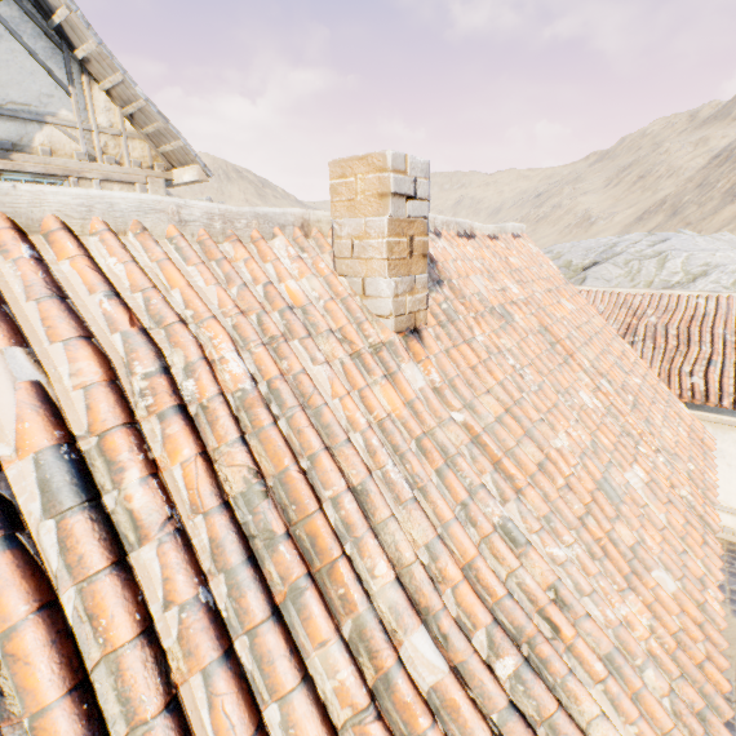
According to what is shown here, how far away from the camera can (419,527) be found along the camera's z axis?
6.89 feet

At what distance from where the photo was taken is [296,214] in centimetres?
305

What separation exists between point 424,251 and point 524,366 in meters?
1.58

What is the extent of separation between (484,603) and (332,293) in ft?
6.74

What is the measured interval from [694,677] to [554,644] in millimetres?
1210

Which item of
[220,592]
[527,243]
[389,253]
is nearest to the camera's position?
[220,592]

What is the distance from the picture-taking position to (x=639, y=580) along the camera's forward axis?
9.14 ft

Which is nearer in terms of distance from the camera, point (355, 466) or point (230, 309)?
point (355, 466)

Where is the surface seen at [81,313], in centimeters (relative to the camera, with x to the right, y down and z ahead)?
(-122, -24, 180)

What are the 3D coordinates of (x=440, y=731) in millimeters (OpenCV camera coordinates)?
(272, 1338, 1559)

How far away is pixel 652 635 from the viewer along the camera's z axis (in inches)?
103

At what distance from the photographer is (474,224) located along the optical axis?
535 cm

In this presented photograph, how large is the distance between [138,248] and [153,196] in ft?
1.09

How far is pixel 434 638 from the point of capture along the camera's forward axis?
1818 millimetres

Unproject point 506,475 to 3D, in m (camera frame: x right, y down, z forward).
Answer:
(0.93, 0.71, 2.74)

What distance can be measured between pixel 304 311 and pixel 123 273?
3.19 ft

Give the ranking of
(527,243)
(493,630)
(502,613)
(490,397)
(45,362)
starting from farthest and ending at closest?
1. (527,243)
2. (490,397)
3. (502,613)
4. (493,630)
5. (45,362)

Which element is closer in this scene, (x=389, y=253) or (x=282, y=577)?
(x=282, y=577)

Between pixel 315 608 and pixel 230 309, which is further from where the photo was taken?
pixel 230 309

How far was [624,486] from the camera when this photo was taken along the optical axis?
141 inches

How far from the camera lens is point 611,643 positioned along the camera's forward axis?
229 centimetres

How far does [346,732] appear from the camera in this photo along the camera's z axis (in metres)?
1.45

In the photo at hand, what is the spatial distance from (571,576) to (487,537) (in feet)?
2.21
